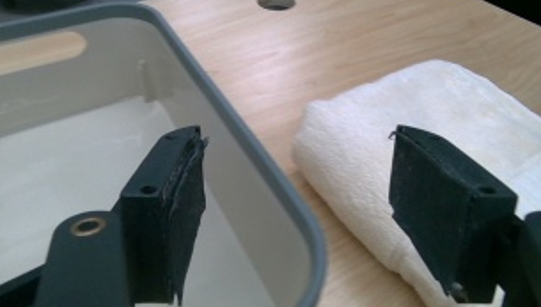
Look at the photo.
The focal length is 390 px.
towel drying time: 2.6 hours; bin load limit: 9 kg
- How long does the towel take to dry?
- 2.6 hours
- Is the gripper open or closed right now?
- The gripper is open, with a wide gap between its fingers.
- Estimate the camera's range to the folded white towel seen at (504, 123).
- Approximately 10.9 inches
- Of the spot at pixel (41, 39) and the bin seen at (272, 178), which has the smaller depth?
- The bin seen at (272, 178)
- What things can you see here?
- A pale plastic bin with a grey rim, a folded white towel, a wooden table and two black gripper fingers.
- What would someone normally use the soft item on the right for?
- drying or wiping things
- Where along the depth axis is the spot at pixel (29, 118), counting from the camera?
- Approximately 11.7 inches
